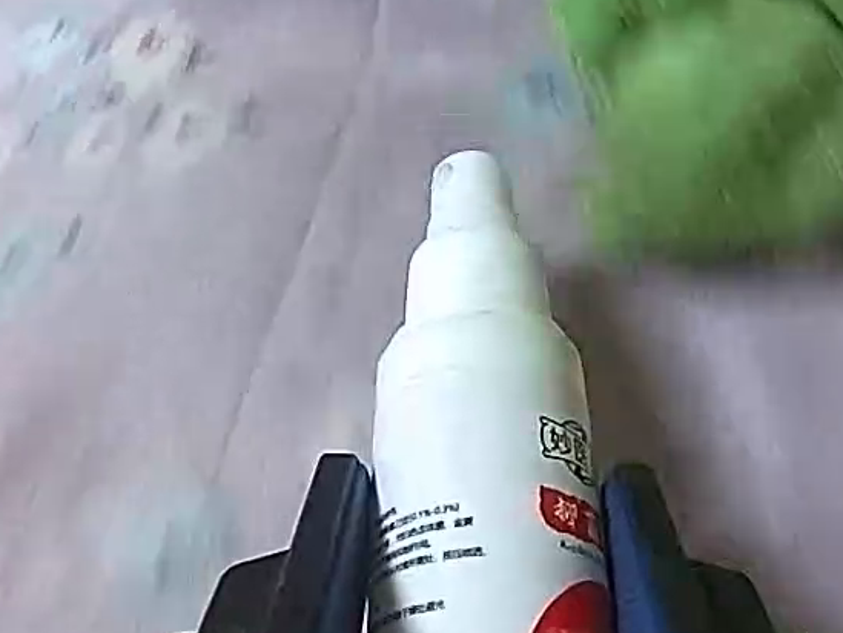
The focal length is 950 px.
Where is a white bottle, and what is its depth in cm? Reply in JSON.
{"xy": [490, 613], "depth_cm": 9.4}
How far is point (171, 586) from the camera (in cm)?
15.3
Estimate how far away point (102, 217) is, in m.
0.20
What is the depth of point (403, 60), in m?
0.22
